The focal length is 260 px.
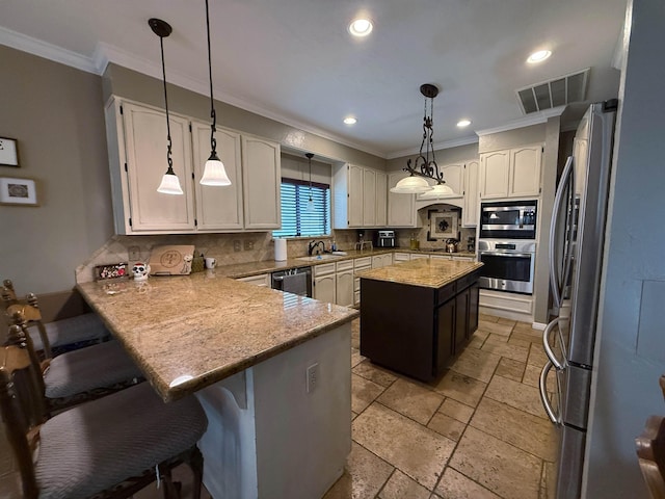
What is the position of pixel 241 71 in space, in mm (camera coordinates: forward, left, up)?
(2385, 826, 1618)

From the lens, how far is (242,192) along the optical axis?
3014mm

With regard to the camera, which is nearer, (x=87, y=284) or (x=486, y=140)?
(x=87, y=284)

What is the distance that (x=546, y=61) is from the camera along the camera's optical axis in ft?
7.44

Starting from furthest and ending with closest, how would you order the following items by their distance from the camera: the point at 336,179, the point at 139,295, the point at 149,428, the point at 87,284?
the point at 336,179, the point at 87,284, the point at 139,295, the point at 149,428

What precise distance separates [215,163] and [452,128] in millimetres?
3499

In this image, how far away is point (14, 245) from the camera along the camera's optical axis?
79.4 inches

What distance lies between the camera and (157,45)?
6.72 feet

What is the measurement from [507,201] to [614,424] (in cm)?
334

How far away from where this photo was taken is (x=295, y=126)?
11.7ft

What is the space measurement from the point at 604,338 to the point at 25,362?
6.57 ft

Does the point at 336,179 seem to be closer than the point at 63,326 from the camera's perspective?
No

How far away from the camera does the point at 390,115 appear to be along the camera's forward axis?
339 cm

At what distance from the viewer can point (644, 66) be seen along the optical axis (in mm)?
854

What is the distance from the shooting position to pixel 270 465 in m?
1.06

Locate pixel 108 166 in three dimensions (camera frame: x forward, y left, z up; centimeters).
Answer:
(239, 203, 75)

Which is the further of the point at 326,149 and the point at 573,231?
the point at 326,149

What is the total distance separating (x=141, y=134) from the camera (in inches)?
89.2

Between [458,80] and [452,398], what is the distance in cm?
288

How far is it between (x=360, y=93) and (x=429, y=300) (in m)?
2.24

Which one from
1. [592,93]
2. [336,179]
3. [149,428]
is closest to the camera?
[149,428]

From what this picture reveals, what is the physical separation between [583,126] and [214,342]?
1.87 m

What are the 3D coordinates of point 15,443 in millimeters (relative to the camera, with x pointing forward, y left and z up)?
(700, 846, -516)
